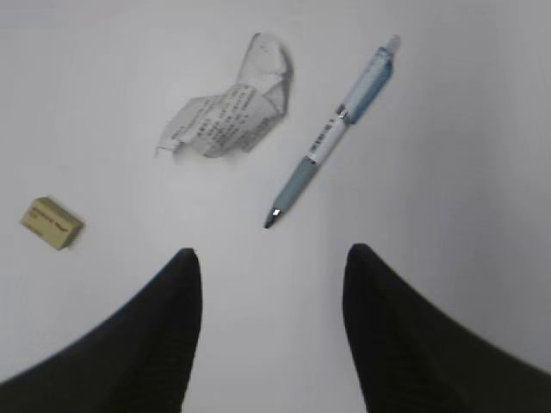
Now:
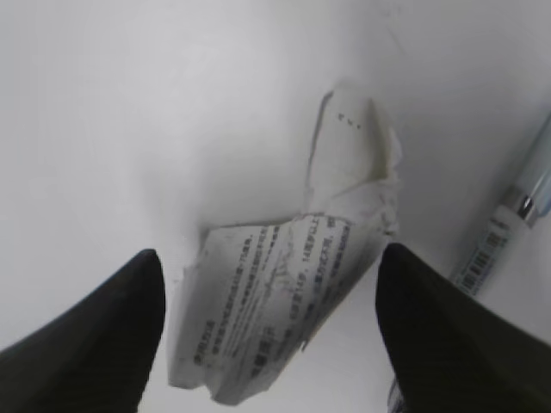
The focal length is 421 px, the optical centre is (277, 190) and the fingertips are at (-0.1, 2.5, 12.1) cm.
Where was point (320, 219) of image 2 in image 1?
[242, 85]
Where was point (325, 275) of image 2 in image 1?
[239, 106]
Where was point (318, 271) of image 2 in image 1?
[235, 104]
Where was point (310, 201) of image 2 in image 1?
[239, 80]
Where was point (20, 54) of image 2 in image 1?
out of view
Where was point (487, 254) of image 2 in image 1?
[323, 134]
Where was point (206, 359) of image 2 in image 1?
[177, 137]
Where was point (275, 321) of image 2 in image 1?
[212, 117]
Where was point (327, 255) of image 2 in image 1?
[241, 99]
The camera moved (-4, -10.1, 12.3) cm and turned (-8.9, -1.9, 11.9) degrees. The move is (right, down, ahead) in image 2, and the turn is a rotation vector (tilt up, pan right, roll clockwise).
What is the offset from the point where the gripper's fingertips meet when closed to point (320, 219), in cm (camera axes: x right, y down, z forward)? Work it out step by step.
Same point in image 1: (242, 85)
Lens distortion: small
Without the rotation = (242, 85) rotated by (8.9, 1.9, -11.9) degrees = (226, 22)
Shift in y = 22 − 219 = -197 px
Pixels from centre = 22 − 190 = -168 px
Depth = (focal length × move down − pixels from centre × move ahead) ÷ shift = (421 × (-10.1) − (-168) × 12.3) ÷ (-197) = (-4252.1 − (-2066.4)) ÷ (-197) = -2185.7 ÷ (-197) = 11.1 cm
Right of the camera = (x − centre x) × depth ÷ focal length = (320 − 277) × 11.1 ÷ 421 = 1.1 cm
Down from the camera = (y − centre y) × depth ÷ focal length = (219 − 190) × 11.1 ÷ 421 = 0.8 cm
From the fingertips = (right, down, depth) − fingertips = (1.1, 0.8, 11.1) − (-0.1, 2.5, 12.1) = (1.2, -1.7, -1.0) cm
Would the fingertips close on that exact spot? no
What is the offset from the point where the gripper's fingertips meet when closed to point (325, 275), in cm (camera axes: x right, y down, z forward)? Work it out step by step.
Same point in image 1: (239, 106)
Lens distortion: small
Without the rotation = (239, 106) rotated by (8.9, 1.9, -11.9) degrees = (228, 45)
Shift in y = 45 − 275 = -230 px
Pixels from centre = 45 − 190 = -145 px
Depth = (focal length × move down − pixels from centre × move ahead) ÷ shift = (421 × (-10.1) − (-145) × 12.3) ÷ (-230) = (-4252.1 − (-1783.5)) ÷ (-230) = -2468.6 ÷ (-230) = 10.7 cm
Right of the camera = (x − centre x) × depth ÷ focal length = (325 − 277) × 10.7 ÷ 421 = 1.2 cm
Down from the camera = (y − centre y) × depth ÷ focal length = (275 − 190) × 10.7 ÷ 421 = 2.2 cm
From the fingertips = (right, down, depth) − fingertips = (1.2, 2.2, 10.7) − (-0.1, 2.5, 12.1) = (1.3, -0.3, -1.4) cm
Would the fingertips close on that exact spot? yes
